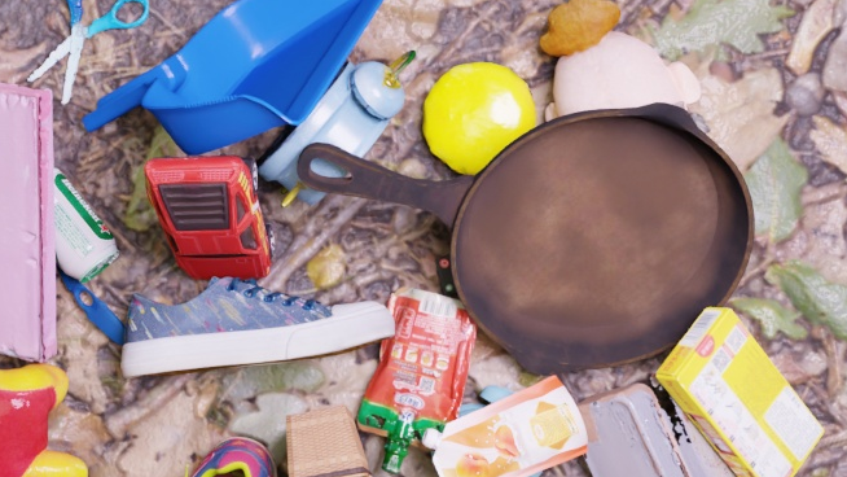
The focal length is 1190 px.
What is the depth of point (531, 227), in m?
0.907
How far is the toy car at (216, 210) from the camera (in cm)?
94.8
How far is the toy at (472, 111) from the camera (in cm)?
98.4
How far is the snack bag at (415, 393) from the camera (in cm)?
99.1
